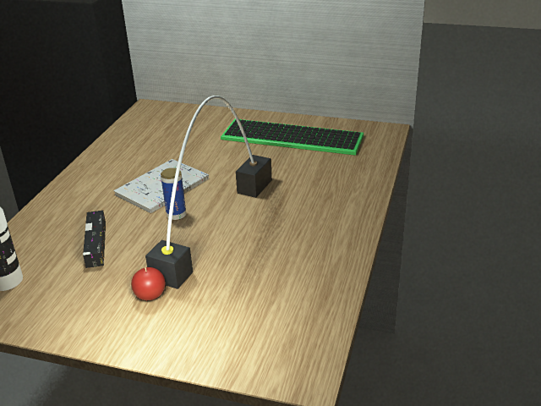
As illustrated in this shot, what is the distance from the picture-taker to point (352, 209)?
1787mm

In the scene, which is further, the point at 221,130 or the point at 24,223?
the point at 221,130

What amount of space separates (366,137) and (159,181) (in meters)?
0.67

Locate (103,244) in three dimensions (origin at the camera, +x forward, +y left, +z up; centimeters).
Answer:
(166.6, 41.2, -10.3)

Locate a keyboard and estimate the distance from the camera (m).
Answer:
[295, 136], 2.111 m

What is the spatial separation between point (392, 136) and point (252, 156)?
52.1 cm

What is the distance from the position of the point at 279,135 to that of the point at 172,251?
0.72 metres

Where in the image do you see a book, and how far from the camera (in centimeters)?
(150,186), 189.2 centimeters

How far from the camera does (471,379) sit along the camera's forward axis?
2.48 meters

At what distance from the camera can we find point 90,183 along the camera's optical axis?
194.4 centimetres

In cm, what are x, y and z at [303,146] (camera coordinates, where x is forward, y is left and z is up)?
(206.7, -10.0, 17.2)

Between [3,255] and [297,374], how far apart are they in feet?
2.35

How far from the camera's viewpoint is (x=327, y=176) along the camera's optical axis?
1934mm

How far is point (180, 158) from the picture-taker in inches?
58.20

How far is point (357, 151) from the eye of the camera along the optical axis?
204.3cm

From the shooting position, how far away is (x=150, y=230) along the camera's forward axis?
173.8 centimetres

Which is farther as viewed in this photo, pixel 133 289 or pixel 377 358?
pixel 377 358

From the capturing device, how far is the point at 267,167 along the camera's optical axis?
1.87 meters

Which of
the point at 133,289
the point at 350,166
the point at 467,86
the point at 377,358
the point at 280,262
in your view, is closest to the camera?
the point at 133,289
